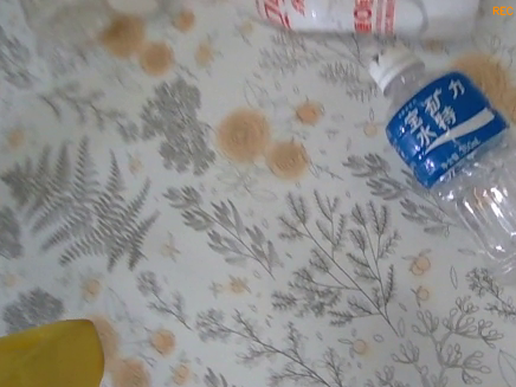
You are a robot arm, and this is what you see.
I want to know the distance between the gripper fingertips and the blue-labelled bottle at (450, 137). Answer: The blue-labelled bottle at (450, 137) is 18.4 cm away.
